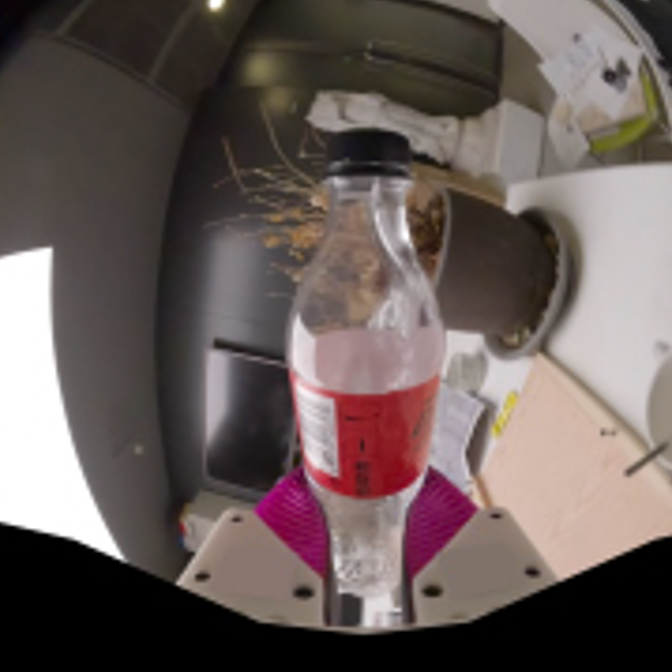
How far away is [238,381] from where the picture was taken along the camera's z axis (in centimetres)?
279.8

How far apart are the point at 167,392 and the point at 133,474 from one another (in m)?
0.95

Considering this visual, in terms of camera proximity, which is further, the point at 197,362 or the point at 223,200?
the point at 197,362

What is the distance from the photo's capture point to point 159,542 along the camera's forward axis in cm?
300.9

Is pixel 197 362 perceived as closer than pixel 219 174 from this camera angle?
No

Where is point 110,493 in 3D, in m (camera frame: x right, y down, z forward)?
(-2.034, 1.367, 2.086)

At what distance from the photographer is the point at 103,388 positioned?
6.719 feet

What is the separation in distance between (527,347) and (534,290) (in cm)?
8.3

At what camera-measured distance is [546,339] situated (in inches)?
16.68

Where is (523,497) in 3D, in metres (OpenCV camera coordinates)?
(0.269, 0.240, 0.380)

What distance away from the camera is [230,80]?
2.24 metres

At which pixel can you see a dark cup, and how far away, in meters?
(508, 275), 0.395 meters

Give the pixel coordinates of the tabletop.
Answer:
[640, 482]

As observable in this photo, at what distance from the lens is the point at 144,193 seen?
6.746ft

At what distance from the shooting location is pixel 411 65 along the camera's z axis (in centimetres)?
216.9

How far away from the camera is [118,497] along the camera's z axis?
2.21 metres

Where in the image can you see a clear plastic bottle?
(366, 351)

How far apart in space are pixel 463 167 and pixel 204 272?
2.20 m

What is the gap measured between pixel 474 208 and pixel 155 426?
360.0cm

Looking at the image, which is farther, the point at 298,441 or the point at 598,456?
the point at 298,441
